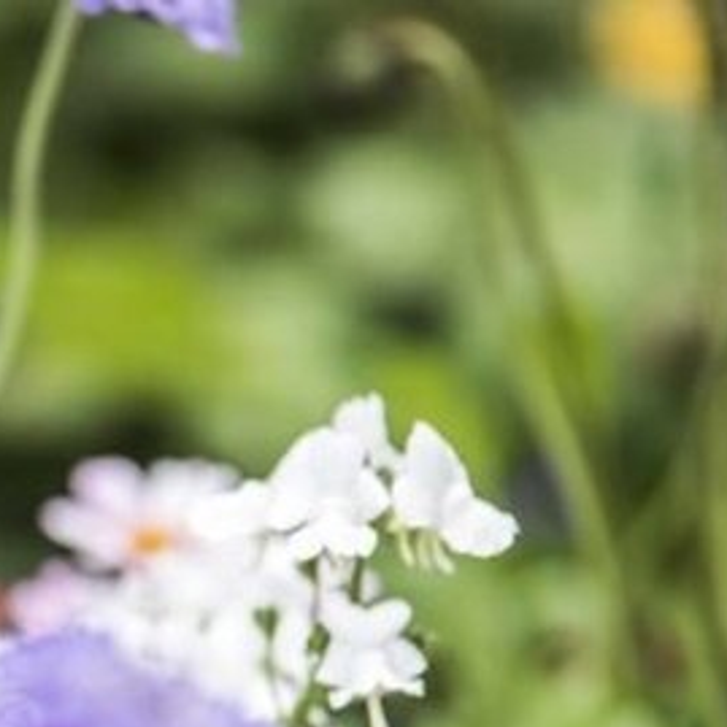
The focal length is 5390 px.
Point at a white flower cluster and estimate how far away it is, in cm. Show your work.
Pixel: (271, 574)
Opposite edges: (12, 595), (514, 536)
Size in pixels = √((514 - 12)² + (595 - 536)²) = 505 px
True size ≈ 7.0 cm
Depth = focal length × true size / size in pixels = 5390 × 7.0 / 505 = 74.7 cm
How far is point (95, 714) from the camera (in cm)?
62.7
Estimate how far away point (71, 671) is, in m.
0.632
